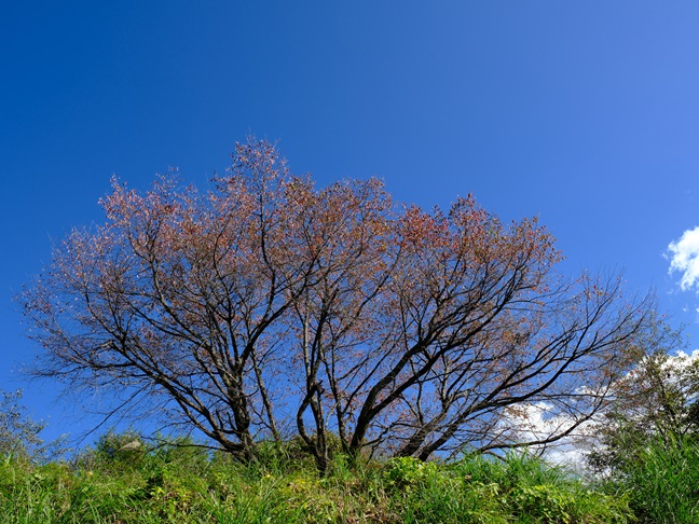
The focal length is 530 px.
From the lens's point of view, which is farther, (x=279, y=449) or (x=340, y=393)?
(x=340, y=393)

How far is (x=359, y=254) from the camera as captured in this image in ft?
35.9

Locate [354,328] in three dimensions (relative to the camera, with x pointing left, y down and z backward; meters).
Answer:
(-0.10, 1.45, -11.61)

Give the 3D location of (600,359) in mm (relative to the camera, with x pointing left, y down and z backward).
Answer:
(-5092, 1985, -10909)

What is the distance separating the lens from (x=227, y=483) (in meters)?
4.84

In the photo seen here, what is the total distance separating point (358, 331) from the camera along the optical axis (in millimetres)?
11670

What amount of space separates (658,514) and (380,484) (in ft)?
8.24

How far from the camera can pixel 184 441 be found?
991 centimetres

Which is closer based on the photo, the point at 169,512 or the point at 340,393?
the point at 169,512

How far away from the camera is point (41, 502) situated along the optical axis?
13.6 feet

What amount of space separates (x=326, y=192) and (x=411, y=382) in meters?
4.15

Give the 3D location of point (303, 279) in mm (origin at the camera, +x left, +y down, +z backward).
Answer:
(918, 356, -10586)

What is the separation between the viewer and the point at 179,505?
4513mm

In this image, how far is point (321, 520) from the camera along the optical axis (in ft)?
14.8

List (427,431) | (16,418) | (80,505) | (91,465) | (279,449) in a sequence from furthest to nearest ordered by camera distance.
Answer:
(16,418) > (427,431) > (279,449) > (91,465) > (80,505)

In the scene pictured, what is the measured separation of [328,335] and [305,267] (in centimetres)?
176

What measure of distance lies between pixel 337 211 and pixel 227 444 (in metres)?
5.11

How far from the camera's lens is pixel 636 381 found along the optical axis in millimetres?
11500

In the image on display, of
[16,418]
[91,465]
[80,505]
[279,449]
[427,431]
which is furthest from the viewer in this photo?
[16,418]

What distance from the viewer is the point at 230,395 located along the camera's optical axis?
10.5 meters

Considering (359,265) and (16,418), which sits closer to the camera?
(359,265)

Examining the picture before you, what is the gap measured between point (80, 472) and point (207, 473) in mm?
1200

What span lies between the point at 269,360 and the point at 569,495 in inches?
290
